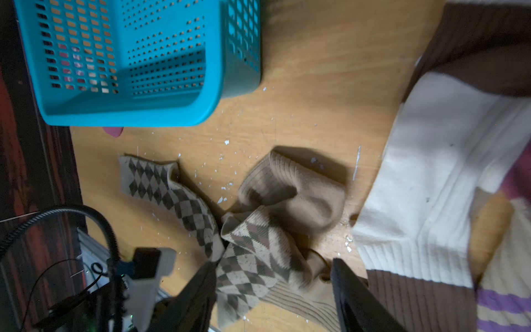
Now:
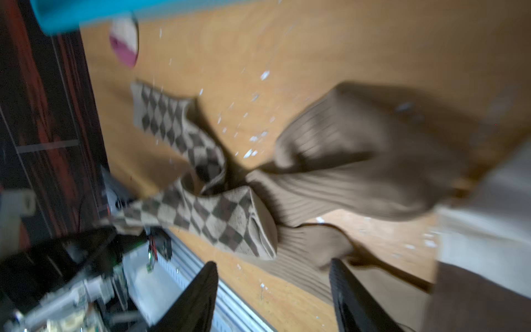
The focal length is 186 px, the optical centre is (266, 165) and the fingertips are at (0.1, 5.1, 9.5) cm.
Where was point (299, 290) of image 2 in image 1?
[283, 311]
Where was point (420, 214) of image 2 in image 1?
[331, 229]
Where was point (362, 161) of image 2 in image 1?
[291, 198]
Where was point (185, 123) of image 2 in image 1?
[170, 182]
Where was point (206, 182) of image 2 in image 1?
[192, 231]
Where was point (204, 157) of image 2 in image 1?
[189, 208]
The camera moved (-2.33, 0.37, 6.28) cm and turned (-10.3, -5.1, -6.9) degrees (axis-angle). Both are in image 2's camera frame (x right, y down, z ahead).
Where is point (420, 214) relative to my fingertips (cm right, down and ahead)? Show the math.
In image 1: (331, 229)
Lens distortion: small
With the camera's turn undone = (331, 229) rotated by (10.3, 5.1, 6.9) degrees = (340, 203)
Disparity in x = 340 - 420 = -80 px
Pixels from centre = 340 - 266 = 74 px
Depth = (focal length · move right - pixels from centre · move ahead) / disparity = (186 · (-2.33) - 74 · 6.28) / (-80) = (-433.38 - 464.72) / (-80) = -898.1 / (-80) = 11.2 cm
Right of the camera ≈ 9.3 cm
Down from the camera ≈ 2.8 cm
From the fingertips = (right, down, depth) - fingertips = (9.3, 2.8, 11.2) - (0.1, 5.1, 9.5) = (9.2, -2.3, 1.7) cm
Would closing now pinch that exact spot? no
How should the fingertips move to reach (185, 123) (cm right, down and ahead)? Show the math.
In image 1: (170, 182)
Lens distortion: small, but non-square pixels can throw off triangulation
Estimated depth ≈ 24.1 cm
Right of the camera ≈ -10.4 cm
Down from the camera ≈ -5.1 cm
From the fingertips = (right, down, depth) - fingertips = (-10.4, -5.1, 24.1) - (0.1, 5.1, 9.5) = (-10.5, -10.2, 14.6) cm
Would closing now pinch that exact spot? no
